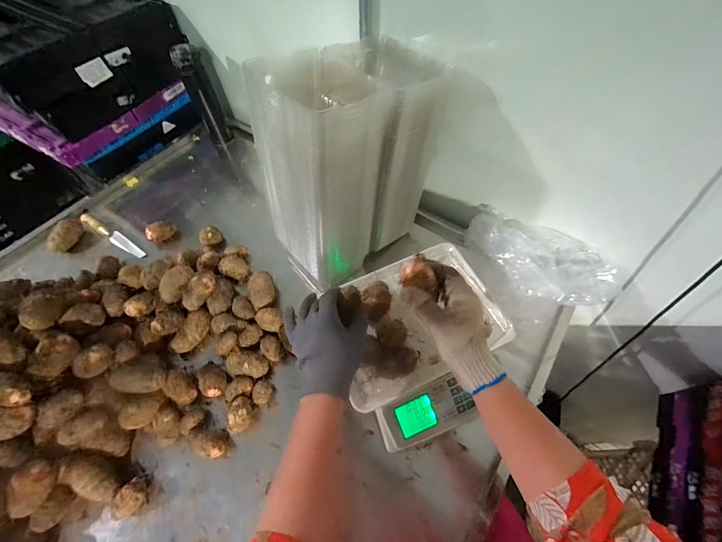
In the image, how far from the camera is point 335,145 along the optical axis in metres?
0.394

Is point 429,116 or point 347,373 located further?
point 429,116

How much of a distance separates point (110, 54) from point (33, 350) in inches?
25.62

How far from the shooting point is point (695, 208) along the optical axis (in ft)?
1.497

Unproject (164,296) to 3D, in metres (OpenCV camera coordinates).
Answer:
(-0.364, 0.046, 0.581)

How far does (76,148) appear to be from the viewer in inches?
28.29

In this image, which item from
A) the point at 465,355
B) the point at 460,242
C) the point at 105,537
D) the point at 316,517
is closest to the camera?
the point at 316,517

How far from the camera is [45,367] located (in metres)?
0.456

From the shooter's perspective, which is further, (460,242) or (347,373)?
(460,242)

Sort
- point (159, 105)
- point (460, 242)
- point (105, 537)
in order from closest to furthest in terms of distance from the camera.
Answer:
1. point (105, 537)
2. point (460, 242)
3. point (159, 105)

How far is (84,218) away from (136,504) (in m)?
0.635

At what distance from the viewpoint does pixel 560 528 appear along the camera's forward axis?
283 millimetres

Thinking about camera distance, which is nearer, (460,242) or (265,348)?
(265,348)

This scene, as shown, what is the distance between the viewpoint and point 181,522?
45.7cm

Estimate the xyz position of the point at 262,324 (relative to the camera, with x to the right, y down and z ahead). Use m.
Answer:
(-0.183, 0.099, 0.583)

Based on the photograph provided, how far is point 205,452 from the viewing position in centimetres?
47.6

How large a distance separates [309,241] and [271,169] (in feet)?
0.428

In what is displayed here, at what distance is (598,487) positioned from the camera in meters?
0.277

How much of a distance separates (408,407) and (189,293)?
17.00 inches

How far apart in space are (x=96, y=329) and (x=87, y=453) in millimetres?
191

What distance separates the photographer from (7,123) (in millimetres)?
769

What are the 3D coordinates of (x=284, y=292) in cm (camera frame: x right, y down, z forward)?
(-30.4, 8.4, 123.9)

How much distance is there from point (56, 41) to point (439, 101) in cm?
77.0
